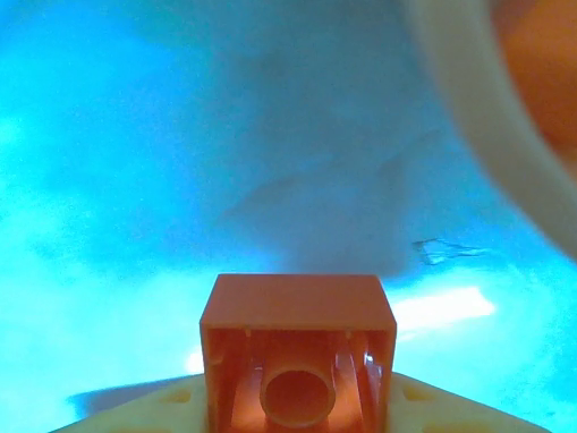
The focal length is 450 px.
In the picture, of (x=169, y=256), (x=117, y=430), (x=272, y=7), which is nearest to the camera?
(x=117, y=430)

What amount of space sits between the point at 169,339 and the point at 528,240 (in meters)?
0.103

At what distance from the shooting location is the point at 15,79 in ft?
0.378

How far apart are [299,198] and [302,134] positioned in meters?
0.016

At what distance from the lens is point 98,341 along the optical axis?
13.5cm

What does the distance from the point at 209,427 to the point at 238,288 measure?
0.024 m

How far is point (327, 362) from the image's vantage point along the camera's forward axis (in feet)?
0.242

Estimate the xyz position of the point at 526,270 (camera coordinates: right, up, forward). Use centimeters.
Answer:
(6.2, -1.4, 11.4)

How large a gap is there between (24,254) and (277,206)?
3.02 inches

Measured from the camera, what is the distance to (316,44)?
105 millimetres

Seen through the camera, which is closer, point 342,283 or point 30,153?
point 342,283

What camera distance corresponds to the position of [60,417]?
0.146m

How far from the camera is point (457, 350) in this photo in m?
0.123

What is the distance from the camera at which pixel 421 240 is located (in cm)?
11.5

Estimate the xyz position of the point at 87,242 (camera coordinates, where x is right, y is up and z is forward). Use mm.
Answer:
(-57, -7, 126)

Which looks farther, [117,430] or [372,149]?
[372,149]

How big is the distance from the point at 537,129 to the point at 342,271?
2.24 inches

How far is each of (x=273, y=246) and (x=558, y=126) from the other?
71 mm

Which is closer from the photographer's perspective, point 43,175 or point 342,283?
point 342,283

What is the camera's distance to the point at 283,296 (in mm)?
78

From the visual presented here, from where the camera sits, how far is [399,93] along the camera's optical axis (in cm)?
10.6

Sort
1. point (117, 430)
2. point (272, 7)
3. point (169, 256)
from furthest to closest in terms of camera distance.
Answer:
1. point (169, 256)
2. point (272, 7)
3. point (117, 430)

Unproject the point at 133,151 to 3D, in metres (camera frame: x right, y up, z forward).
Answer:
(-0.041, 0.017, 0.117)
